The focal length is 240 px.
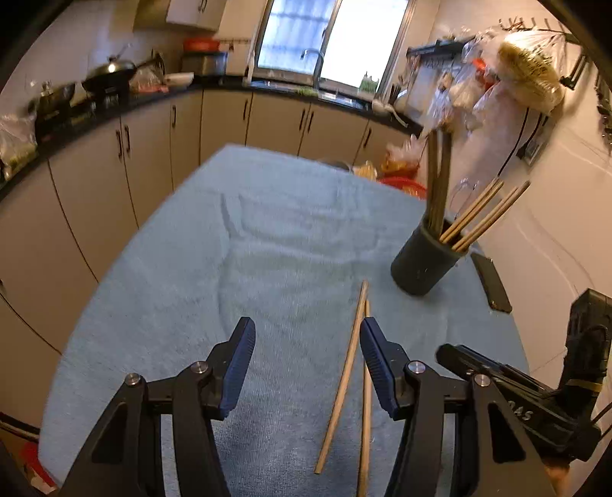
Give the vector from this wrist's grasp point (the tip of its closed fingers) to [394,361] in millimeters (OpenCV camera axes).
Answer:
(36, 5, -47)

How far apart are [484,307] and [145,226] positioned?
59.4cm

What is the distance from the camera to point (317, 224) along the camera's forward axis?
0.374m

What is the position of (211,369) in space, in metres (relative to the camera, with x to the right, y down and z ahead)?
(-0.035, 0.039, 0.076)

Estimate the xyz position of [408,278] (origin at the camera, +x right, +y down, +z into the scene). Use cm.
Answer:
(14.5, 2.3, 30.9)

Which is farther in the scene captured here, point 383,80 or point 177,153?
point 383,80

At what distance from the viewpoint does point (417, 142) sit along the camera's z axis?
1.061 metres

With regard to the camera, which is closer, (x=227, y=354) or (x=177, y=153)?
(x=227, y=354)

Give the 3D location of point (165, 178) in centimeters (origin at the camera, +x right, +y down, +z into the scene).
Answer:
(-83.7, -50.4, 115.7)

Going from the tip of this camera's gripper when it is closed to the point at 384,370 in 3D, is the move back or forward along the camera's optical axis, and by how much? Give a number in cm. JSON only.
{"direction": "back", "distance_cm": 5.0}

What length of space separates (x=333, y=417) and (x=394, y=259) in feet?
0.802

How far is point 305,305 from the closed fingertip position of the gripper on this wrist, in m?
0.136

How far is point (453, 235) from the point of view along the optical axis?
0.288m

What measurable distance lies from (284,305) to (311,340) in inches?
1.96

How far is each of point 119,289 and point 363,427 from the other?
0.301 metres

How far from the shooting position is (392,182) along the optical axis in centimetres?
96.9

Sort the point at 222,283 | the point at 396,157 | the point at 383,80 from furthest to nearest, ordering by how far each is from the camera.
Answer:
the point at 383,80 → the point at 396,157 → the point at 222,283

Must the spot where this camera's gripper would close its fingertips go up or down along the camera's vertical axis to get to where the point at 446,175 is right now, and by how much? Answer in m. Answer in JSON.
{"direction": "up", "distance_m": 0.129}

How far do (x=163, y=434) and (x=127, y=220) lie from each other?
115.6cm

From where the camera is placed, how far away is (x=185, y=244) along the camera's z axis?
27.9 centimetres

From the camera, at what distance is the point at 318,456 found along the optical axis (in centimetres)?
15.5

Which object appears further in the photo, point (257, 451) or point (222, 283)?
point (222, 283)

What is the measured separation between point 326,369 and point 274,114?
4.845 feet

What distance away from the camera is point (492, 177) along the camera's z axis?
588 millimetres

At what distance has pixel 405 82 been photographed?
4.116 feet

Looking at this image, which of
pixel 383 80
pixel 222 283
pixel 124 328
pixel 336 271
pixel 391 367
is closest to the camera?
pixel 391 367

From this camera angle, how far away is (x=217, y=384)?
2.84 inches
